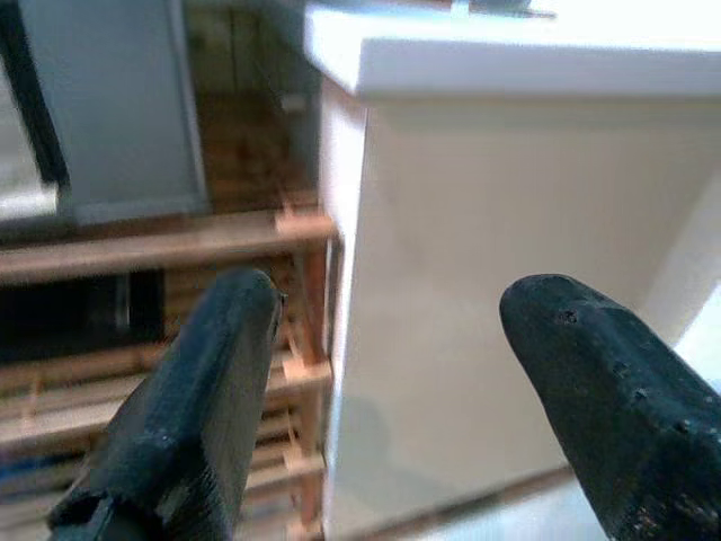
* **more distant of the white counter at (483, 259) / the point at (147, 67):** white counter at (483, 259)
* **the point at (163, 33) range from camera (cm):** 29.2
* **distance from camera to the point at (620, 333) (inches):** 2.8
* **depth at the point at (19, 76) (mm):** 280
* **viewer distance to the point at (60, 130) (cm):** 30.1
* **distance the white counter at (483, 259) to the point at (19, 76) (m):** 0.376
